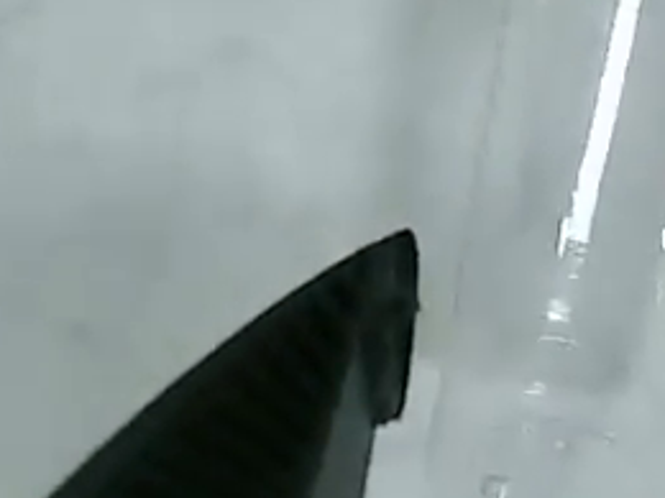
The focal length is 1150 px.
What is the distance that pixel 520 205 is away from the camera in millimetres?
172

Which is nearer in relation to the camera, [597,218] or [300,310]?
[300,310]

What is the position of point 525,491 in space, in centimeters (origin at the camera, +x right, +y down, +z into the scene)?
(3.3, 4.1, 19.8)

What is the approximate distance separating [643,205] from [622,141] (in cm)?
1.1

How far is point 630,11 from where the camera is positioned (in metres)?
0.155

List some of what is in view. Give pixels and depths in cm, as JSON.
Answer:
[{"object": "topless bottle", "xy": [640, 187], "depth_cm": 16.8}]

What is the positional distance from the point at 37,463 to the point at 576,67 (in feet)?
0.374

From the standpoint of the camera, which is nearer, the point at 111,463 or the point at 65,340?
the point at 111,463

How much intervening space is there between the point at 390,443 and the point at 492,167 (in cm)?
5.6

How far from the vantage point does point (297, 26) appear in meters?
0.164

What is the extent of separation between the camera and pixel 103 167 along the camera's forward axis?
179 mm

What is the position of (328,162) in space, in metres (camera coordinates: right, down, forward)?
(-0.001, -0.013, 0.173)

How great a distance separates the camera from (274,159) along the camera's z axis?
17.4 centimetres

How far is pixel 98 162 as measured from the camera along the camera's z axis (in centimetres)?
17.8

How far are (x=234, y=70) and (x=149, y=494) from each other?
0.082 meters

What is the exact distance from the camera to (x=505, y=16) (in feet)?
0.519

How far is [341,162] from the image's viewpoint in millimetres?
173
